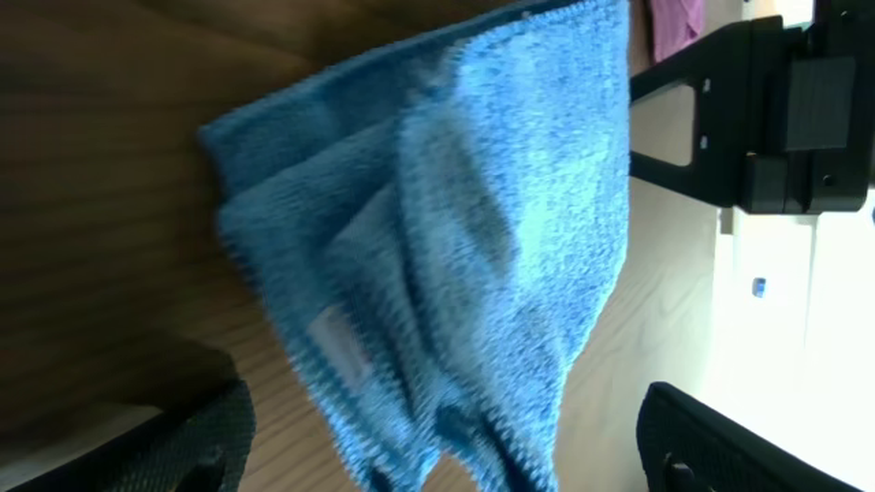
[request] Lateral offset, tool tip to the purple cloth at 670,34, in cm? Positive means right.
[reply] 20.7
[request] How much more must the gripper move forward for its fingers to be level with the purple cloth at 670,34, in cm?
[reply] 37.0
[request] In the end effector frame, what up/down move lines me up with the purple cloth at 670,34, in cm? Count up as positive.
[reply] 6.9
